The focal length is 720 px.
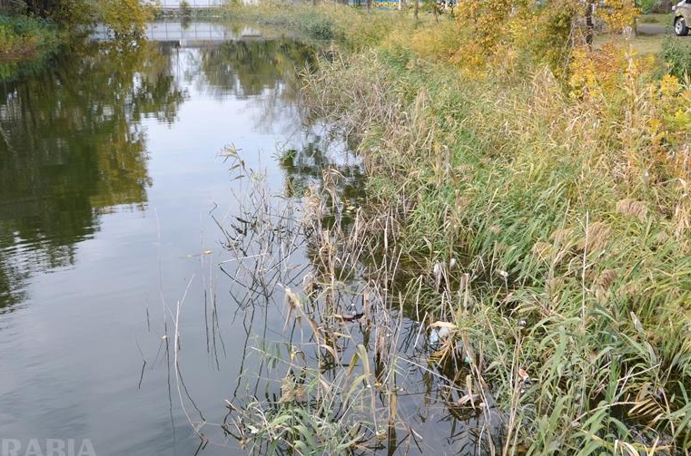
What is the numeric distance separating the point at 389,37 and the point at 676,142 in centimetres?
1655

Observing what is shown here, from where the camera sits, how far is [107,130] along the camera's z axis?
1518 centimetres

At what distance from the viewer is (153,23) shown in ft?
177

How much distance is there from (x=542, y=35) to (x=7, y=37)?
2226 centimetres

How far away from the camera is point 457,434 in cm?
474

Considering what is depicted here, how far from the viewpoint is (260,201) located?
8.31 meters

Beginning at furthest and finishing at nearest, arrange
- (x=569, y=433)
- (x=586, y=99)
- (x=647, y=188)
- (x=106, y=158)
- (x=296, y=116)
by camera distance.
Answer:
(x=296, y=116) → (x=106, y=158) → (x=586, y=99) → (x=647, y=188) → (x=569, y=433)

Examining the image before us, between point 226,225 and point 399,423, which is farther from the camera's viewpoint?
point 226,225

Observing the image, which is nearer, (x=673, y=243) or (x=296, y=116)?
(x=673, y=243)

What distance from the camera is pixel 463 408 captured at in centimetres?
501

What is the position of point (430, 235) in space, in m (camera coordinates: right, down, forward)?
(0.88, 0.07, 7.42)

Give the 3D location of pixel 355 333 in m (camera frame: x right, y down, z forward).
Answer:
(0.09, 0.89, 6.11)

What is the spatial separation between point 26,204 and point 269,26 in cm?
4404

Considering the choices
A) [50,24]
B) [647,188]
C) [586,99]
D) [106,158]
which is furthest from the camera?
[50,24]

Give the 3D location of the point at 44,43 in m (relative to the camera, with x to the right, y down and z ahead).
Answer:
(-12.79, -7.88, 31.05)

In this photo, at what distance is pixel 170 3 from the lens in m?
63.3

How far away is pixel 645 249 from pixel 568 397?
1.68 meters

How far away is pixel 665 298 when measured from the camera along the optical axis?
4.99 meters

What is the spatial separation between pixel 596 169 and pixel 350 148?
21.8 ft

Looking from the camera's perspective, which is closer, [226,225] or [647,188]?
[647,188]

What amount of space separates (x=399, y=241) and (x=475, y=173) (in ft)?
3.62

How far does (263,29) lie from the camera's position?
161 ft

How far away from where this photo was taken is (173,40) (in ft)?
129
